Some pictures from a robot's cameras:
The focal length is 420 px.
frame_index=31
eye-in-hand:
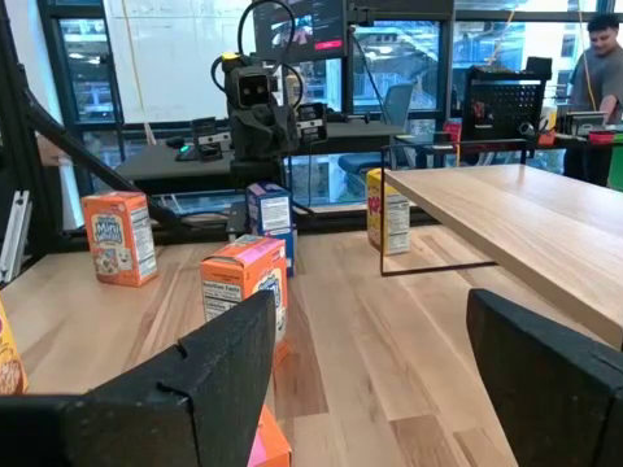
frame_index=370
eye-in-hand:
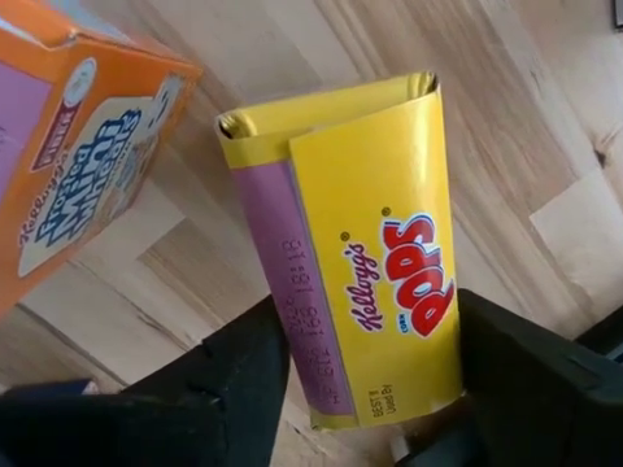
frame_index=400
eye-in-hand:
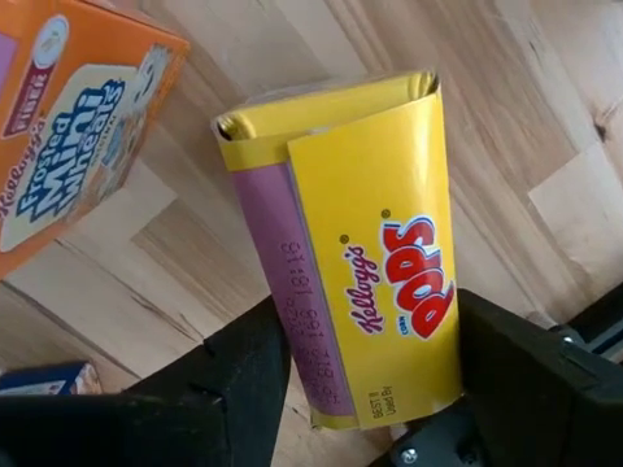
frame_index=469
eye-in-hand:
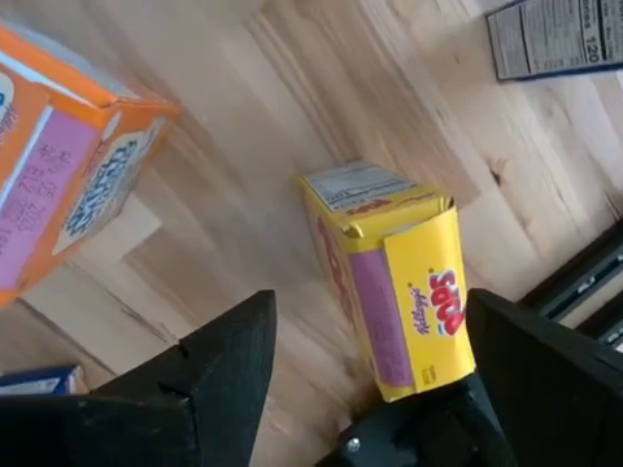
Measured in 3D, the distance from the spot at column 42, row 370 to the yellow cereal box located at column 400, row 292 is 0.8 ft.
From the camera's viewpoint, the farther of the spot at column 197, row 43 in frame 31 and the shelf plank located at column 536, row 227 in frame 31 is the spot at column 197, row 43 in frame 31.
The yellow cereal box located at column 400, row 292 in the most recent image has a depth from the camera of 0.5 ft.
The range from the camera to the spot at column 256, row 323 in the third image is 0.3 ft.
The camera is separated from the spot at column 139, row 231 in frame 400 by 0.7 ft.
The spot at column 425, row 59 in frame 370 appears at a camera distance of 0.6 ft.
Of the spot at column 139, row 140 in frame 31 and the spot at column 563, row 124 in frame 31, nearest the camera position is the spot at column 563, row 124 in frame 31.
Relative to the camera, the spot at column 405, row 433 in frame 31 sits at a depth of 1.0 ft.
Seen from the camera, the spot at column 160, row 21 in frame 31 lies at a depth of 10.0 ft.
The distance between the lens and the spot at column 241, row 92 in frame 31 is 1.9 ft.
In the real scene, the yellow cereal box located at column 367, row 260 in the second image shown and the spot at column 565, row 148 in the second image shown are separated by 0.6 ft, point to point.
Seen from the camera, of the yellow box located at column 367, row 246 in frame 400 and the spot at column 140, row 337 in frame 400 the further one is the spot at column 140, row 337 in frame 400.
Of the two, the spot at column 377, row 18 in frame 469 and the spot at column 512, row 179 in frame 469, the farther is the spot at column 512, row 179 in frame 469.
